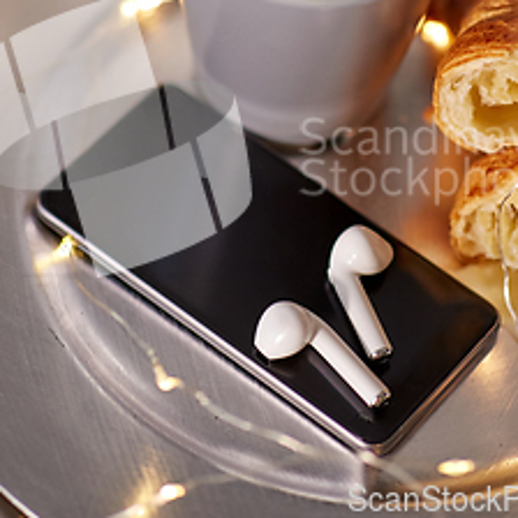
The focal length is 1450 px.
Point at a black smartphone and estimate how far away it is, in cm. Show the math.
Pixel: (278, 271)
Opposite edges: (89, 151), (449, 387)
Span in pixels = √((449 - 89)² + (387 - 151)²) = 430 px
True span ≈ 12.1 cm
Depth = focal length · true span / span in pixels = 1450 · 12.1 / 430 = 40.8 cm
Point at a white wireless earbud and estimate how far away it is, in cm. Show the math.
Pixel: (324, 341)
Opposite edges: (262, 313), (389, 394)
Span in pixels = √((389 - 262)² + (394 - 313)²) = 151 px
True span ≈ 4.1 cm
Depth = focal length · true span / span in pixels = 1450 · 4.1 / 151 = 39.4 cm
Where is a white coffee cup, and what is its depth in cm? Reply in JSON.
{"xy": [320, 33], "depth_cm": 39.0}
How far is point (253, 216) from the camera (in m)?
0.417
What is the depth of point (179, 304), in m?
0.402
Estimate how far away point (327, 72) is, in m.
0.410
